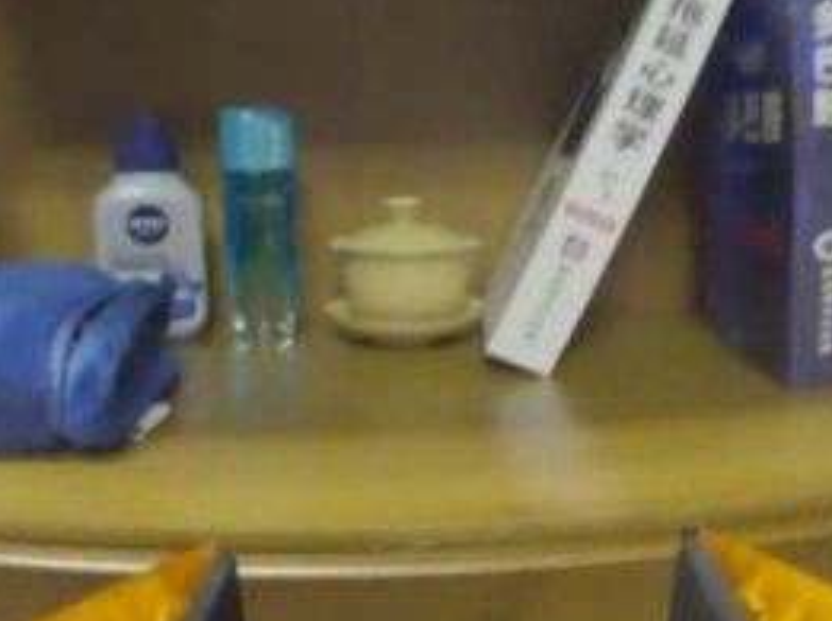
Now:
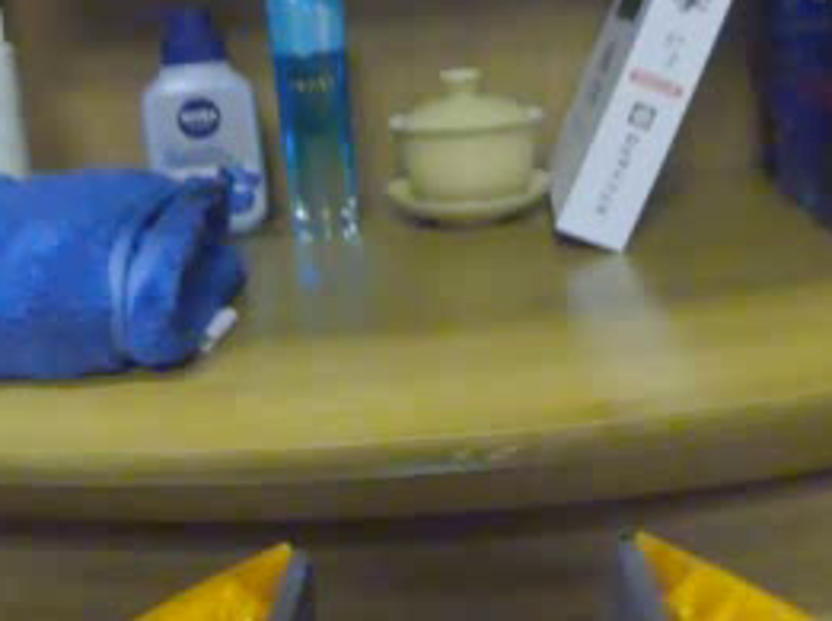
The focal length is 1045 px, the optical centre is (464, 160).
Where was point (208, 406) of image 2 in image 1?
[136, 487]
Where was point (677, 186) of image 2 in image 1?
[605, 316]
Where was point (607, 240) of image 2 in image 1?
[534, 364]
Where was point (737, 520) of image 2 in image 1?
out of view
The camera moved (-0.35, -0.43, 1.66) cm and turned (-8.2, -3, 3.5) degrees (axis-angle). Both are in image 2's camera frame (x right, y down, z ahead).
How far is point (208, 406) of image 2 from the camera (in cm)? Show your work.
Same point in image 1: (136, 487)
Lens distortion: too large to triangulate
Depth by eye ~ 31.4 cm
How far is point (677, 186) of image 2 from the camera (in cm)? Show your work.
Same point in image 1: (605, 316)
Lens distortion: too large to triangulate
Depth by eye ~ 58.3 cm
